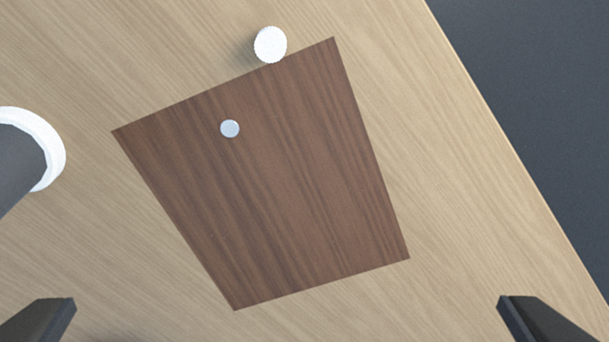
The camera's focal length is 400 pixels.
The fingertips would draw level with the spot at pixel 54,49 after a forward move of 31 cm.
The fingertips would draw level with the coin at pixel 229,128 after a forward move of 31 cm.
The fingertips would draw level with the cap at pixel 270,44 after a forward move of 29 cm.
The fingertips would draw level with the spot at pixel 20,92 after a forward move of 31 cm.
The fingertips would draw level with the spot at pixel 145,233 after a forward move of 31 cm.
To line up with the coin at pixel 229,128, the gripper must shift left.
